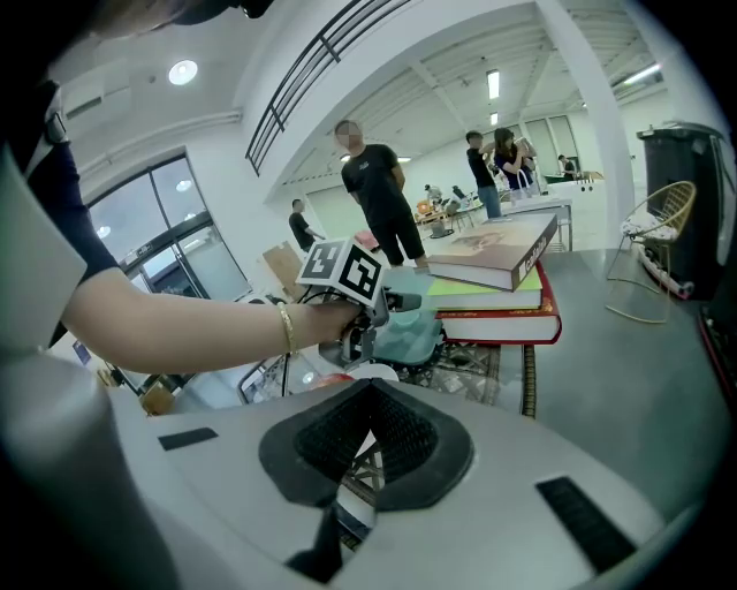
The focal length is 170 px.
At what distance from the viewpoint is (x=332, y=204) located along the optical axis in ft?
14.758

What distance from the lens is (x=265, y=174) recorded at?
2773mm

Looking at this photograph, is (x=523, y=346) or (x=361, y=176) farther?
(x=361, y=176)

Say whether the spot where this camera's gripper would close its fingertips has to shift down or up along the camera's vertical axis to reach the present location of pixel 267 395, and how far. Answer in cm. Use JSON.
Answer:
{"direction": "down", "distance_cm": 18.1}

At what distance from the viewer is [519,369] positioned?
0.178 meters

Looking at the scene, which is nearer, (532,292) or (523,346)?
(532,292)

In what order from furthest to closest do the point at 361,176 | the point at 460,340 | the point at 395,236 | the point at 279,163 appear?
the point at 279,163 → the point at 395,236 → the point at 361,176 → the point at 460,340

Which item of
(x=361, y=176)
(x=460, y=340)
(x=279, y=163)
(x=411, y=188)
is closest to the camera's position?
(x=460, y=340)

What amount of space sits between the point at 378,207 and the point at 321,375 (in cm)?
126.1

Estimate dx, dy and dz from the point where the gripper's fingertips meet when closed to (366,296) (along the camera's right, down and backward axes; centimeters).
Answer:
(0.3, -5.1, -9.8)

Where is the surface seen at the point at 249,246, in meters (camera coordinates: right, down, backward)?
(-2.547, -1.034, -3.188)

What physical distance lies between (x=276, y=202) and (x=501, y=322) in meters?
4.569

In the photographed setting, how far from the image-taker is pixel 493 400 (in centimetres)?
16.7

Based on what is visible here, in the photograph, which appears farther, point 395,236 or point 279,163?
point 279,163

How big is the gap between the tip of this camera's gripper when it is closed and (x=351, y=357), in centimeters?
12.9

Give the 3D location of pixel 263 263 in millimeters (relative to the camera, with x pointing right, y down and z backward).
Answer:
(-2283, -677, -3363)

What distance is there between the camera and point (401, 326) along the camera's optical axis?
34.3cm

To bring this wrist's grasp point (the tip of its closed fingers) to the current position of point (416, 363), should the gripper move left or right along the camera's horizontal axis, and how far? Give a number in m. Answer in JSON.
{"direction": "right", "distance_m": 0.077}

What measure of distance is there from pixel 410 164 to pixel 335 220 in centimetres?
313.2

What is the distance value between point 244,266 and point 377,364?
396.4cm

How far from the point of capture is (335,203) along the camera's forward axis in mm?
4564

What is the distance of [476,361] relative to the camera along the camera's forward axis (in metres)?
0.224

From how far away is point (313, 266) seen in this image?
0.669ft

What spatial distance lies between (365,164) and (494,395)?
56.25 inches

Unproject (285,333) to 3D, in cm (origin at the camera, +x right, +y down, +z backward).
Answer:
(-9.7, 4.4, -18.5)

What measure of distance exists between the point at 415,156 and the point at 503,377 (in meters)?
6.415

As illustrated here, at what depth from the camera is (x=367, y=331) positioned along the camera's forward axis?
23.3 centimetres
